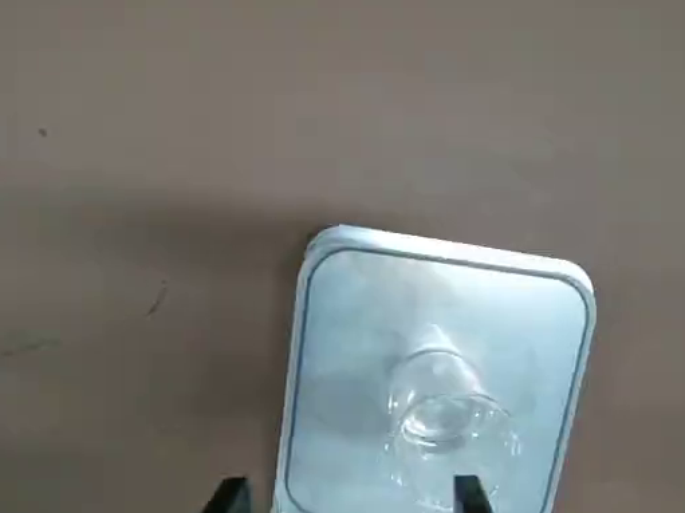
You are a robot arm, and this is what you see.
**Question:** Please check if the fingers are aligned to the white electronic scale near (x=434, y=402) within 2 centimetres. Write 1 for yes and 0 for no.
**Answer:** 0

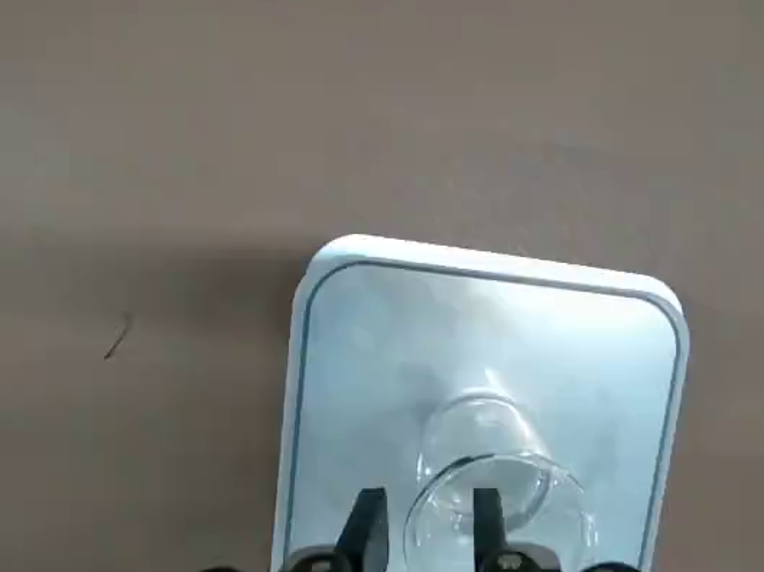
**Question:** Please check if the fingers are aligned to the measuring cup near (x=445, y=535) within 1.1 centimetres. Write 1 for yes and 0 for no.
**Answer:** 0

